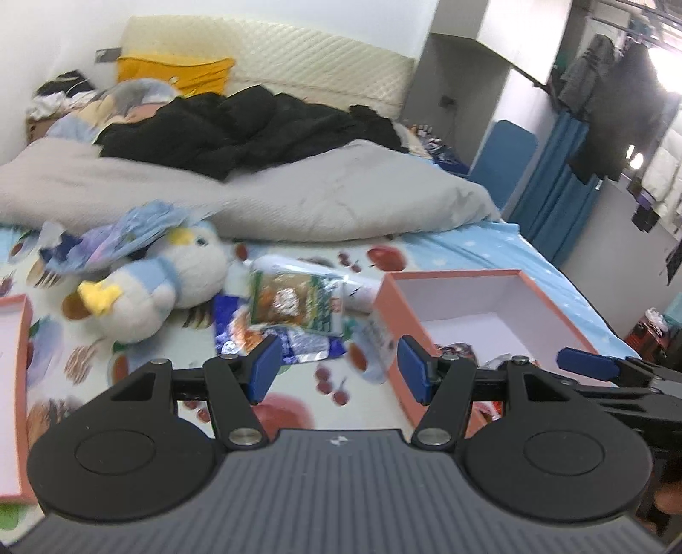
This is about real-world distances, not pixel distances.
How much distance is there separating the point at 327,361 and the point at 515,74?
207.4cm

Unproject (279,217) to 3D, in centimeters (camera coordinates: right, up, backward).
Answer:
(-11.6, 9.3, -59.5)

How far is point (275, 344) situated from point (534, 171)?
2695 mm

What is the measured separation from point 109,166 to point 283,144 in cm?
43.1

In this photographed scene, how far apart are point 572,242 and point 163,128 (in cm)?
257.2

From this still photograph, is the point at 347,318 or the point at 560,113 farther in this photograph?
the point at 560,113

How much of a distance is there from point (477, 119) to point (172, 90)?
1814 millimetres

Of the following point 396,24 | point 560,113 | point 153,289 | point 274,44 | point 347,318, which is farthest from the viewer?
point 560,113

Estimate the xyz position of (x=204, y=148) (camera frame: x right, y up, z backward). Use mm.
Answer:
(-306, 268, -639)

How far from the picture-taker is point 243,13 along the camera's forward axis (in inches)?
51.78

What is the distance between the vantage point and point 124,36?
1100 mm

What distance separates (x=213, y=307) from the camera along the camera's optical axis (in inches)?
17.97

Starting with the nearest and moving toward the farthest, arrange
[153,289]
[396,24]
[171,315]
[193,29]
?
[153,289], [171,315], [193,29], [396,24]

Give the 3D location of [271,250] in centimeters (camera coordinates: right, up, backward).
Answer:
(-13.2, 3.1, -60.6)

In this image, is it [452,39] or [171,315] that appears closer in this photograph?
[171,315]

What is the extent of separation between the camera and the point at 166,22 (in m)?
1.14

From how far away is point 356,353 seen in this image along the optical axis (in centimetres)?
46.6

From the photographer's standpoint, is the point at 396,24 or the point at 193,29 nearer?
the point at 193,29

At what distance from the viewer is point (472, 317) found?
0.60 m

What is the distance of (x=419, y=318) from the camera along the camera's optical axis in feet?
1.78

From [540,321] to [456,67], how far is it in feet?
6.66

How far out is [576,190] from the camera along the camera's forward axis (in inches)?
72.03

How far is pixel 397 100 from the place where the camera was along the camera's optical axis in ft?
6.20
